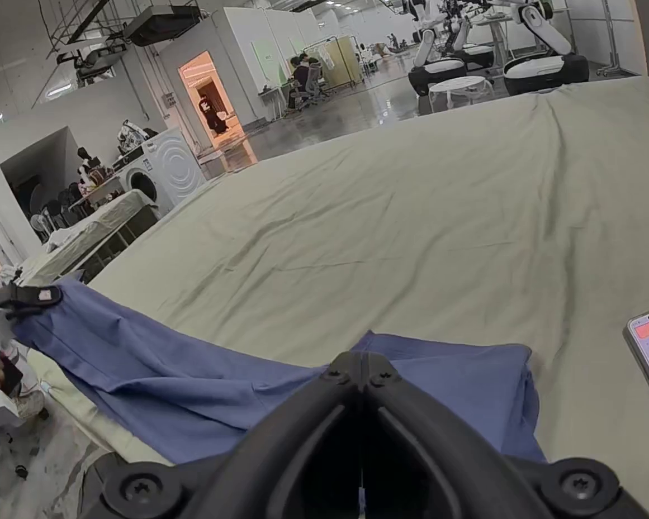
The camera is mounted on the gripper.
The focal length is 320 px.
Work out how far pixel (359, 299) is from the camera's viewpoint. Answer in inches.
15.3

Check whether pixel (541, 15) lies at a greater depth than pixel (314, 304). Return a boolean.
true

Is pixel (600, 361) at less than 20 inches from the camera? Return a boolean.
true

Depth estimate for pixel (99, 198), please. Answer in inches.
115.3

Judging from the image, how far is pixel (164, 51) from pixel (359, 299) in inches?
361.4

